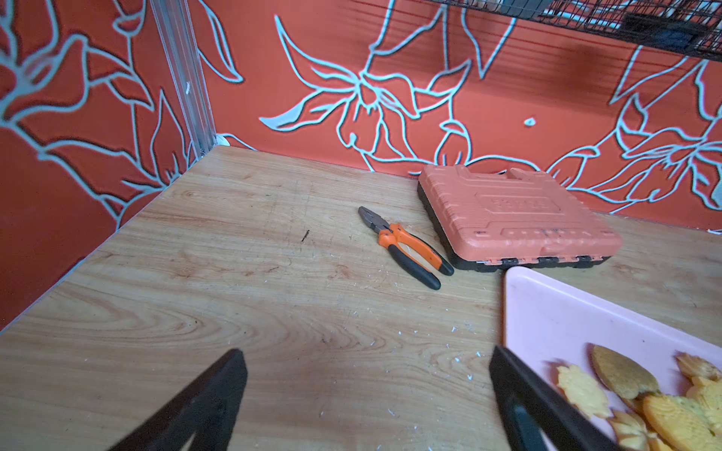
Seen from the camera, pixel (246, 350) lies at a depth of 24.4 cm.
Seen from the camera, pixel (242, 287) lies at a depth of 29.2 cm.
Seen from the camera, pixel (127, 334) lies at a depth of 23.9 cm.
Seen from the camera, pixel (199, 211) lies at a depth of 37.2 cm.
Seen from the camera, pixel (646, 355) lies at a depth of 29.7 cm.
Seen from the camera, pixel (441, 139) lies at a depth of 49.6 cm.
